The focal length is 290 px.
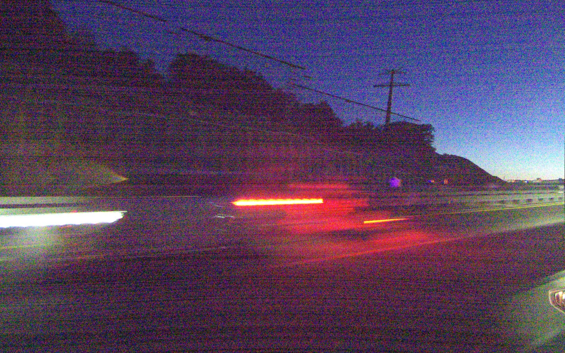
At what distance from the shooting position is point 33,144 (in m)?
38.8

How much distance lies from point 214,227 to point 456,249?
16.9 feet

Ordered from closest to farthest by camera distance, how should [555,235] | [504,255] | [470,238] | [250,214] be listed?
[250,214] → [504,255] → [470,238] → [555,235]

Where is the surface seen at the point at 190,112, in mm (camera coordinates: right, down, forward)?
(-19484, -13253, 60053)

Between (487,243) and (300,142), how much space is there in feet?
187

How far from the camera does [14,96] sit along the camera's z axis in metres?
39.9

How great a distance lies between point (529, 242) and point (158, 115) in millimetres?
51343

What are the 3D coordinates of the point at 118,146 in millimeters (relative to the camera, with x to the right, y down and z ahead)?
(-25337, -4629, 44196)

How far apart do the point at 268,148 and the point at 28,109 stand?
37372 mm

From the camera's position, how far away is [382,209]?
25.6ft

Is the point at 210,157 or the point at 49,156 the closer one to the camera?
the point at 49,156

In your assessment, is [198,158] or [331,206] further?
[198,158]

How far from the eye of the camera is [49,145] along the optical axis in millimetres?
39621

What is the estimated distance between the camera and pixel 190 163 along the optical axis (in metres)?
50.2

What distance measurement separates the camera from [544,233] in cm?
848

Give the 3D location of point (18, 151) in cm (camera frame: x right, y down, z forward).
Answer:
(-3478, -336, 3785)

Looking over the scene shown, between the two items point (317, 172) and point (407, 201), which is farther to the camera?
point (317, 172)

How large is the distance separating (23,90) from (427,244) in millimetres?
53907

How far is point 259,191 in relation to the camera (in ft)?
18.3

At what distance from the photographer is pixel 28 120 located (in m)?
38.8

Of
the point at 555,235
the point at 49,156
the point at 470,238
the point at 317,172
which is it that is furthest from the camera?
the point at 317,172

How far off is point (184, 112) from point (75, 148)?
75.0 ft

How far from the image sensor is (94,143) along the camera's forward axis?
141ft
